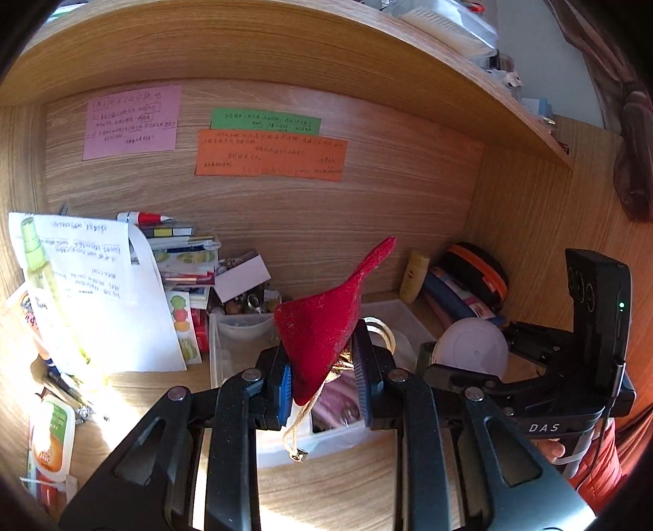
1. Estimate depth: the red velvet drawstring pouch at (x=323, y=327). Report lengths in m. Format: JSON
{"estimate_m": 0.087}
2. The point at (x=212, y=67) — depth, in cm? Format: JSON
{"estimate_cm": 17.0}
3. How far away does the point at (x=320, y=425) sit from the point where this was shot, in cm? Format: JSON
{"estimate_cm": 19.9}
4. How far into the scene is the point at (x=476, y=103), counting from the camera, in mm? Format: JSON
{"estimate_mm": 172}
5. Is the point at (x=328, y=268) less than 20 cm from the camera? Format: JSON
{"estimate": false}
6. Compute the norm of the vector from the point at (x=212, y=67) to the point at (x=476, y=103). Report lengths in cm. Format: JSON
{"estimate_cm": 26.0}
